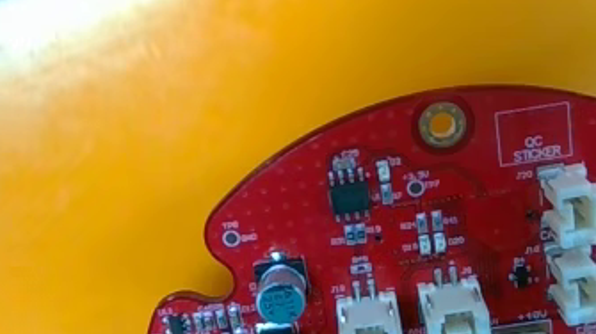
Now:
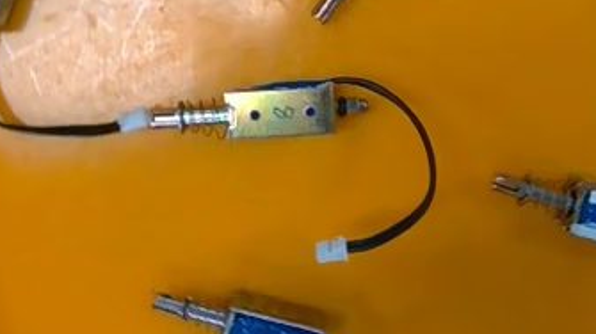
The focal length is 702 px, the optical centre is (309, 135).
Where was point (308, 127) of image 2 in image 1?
out of view
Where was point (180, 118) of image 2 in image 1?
out of view
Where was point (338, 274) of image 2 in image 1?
out of view
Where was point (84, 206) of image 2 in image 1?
out of view
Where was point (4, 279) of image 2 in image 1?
out of view
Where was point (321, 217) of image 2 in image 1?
out of view
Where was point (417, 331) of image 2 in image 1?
out of view
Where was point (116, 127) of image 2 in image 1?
out of view
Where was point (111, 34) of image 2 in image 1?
out of view
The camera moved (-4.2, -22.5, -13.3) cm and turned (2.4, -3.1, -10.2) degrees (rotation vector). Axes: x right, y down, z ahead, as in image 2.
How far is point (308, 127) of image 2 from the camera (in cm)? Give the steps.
Match in image 1: out of view, so can't triangulate
Estimated depth: about 19.4 cm
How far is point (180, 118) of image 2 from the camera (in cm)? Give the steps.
Match in image 1: out of view, so can't triangulate
Estimated depth: about 20.2 cm
